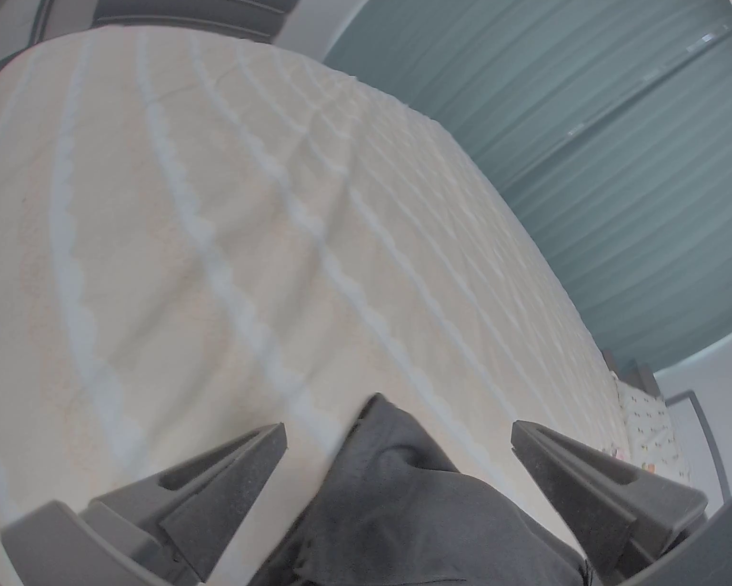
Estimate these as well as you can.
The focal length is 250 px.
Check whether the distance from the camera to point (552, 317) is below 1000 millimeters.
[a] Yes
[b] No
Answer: [a]
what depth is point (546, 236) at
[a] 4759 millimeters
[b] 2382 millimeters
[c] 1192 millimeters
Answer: [c]
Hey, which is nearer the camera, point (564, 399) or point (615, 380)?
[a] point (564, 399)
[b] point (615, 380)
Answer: [a]
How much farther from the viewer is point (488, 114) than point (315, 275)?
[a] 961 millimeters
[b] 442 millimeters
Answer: [a]
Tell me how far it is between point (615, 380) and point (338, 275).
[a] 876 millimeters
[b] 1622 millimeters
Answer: [b]
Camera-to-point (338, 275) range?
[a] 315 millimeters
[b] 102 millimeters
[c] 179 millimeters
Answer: [c]
